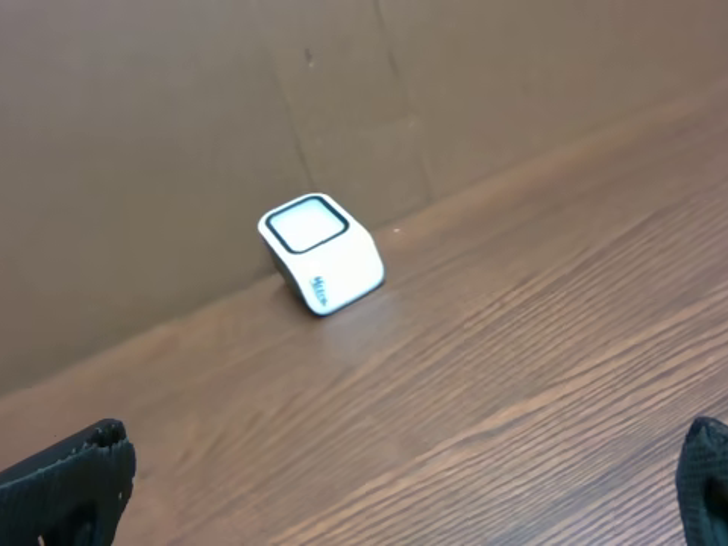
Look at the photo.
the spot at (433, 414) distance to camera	13.4 in
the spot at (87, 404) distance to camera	19.6 in
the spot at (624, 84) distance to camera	28.4 in
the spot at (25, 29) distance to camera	18.9 in
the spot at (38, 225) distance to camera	21.6 in
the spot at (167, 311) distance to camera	24.8 in
